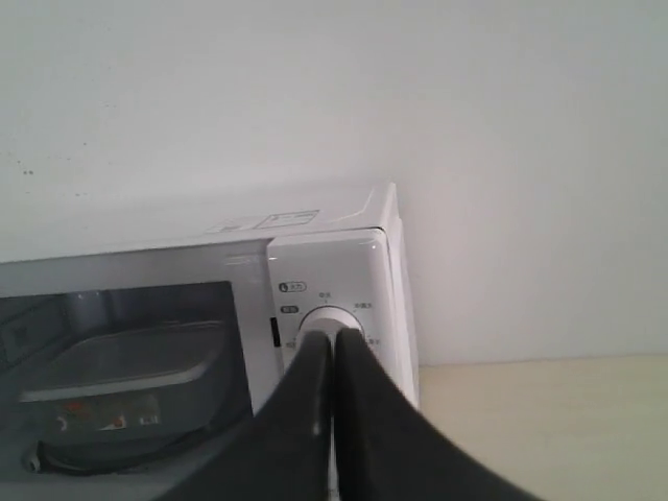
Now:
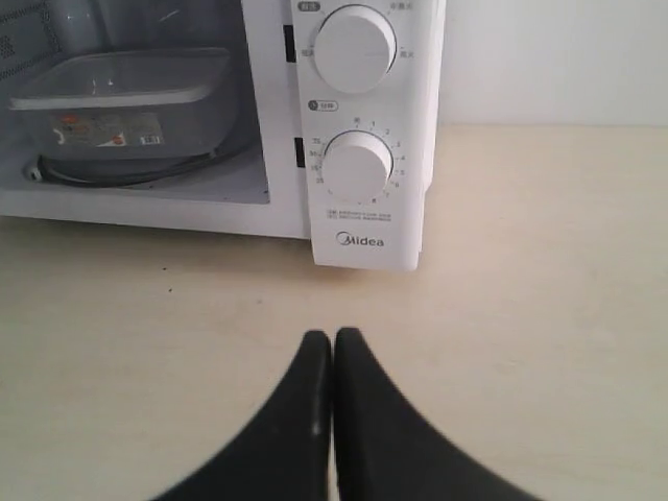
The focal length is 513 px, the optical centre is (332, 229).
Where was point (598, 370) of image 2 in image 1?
out of view
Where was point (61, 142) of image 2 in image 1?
[63, 428]
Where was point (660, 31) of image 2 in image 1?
[597, 275]
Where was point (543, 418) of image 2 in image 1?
out of view
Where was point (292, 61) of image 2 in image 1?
[278, 346]
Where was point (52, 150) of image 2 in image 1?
[53, 437]
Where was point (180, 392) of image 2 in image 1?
out of view
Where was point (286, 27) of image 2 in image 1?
[272, 319]
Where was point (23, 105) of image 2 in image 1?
[31, 397]
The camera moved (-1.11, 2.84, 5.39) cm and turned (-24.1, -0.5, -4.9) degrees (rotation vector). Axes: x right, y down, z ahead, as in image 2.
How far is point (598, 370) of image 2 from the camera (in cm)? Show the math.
Same point in image 1: out of view, so can't triangulate
Depth ~ 31.1 cm
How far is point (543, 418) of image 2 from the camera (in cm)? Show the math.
Same point in image 1: out of view, so can't triangulate
Depth ~ 28.6 cm
